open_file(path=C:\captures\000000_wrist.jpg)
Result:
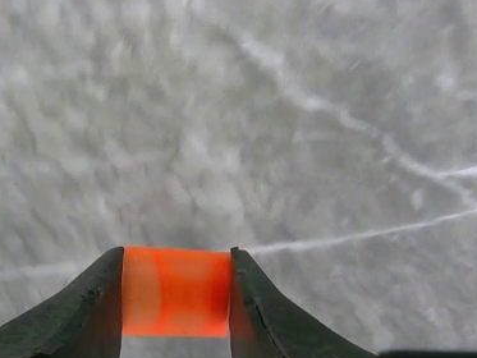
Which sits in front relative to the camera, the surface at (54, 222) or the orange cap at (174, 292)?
The orange cap at (174, 292)
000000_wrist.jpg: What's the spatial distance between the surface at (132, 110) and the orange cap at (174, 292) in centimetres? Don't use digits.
Eight centimetres
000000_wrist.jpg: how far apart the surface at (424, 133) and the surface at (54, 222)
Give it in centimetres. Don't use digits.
Fifteen centimetres
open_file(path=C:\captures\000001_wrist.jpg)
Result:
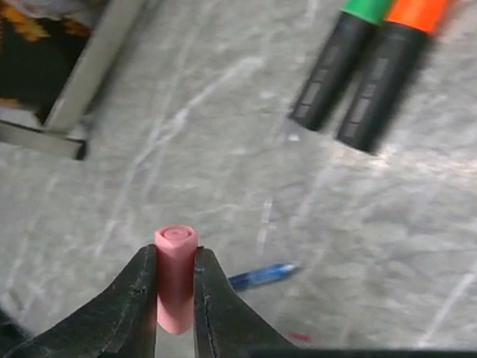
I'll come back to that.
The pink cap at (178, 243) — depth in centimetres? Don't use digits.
Fourteen centimetres
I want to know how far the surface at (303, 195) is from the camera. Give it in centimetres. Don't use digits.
Thirty-three centimetres
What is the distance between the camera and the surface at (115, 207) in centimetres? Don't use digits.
Forty-seven centimetres
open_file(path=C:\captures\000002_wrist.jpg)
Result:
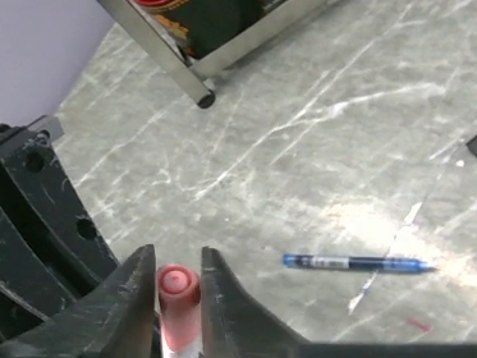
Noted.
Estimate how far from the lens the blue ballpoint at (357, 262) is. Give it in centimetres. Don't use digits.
Forty-one centimetres
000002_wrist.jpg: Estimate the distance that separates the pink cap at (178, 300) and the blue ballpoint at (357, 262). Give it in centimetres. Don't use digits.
Thirty centimetres
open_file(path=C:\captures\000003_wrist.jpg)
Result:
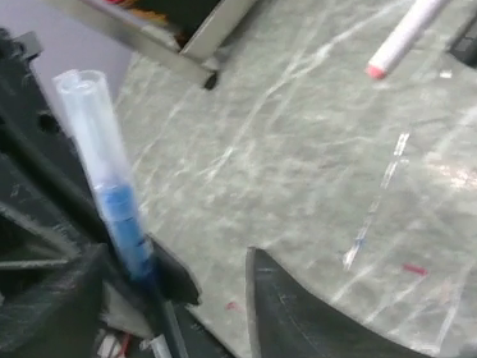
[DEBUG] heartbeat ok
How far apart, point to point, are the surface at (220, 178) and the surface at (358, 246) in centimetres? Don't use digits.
Eighteen centimetres
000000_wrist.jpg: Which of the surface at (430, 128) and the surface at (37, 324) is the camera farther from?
The surface at (430, 128)
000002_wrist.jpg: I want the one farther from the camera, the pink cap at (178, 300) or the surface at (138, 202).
The surface at (138, 202)
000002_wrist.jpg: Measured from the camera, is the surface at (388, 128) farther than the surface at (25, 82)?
No
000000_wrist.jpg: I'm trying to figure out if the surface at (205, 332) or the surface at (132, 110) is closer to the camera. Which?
The surface at (205, 332)
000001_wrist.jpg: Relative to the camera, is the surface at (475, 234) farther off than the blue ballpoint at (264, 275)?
No
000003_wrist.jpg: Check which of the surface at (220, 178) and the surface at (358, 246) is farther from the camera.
The surface at (220, 178)
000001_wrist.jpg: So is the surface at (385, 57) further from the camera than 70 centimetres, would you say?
No
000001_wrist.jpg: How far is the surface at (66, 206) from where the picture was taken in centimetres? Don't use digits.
Fifty-four centimetres
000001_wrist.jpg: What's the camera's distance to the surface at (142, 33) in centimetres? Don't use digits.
Forty-eight centimetres
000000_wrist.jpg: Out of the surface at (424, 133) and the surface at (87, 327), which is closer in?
The surface at (87, 327)
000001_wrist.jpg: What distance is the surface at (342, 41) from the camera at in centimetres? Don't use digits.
Thirty-one centimetres
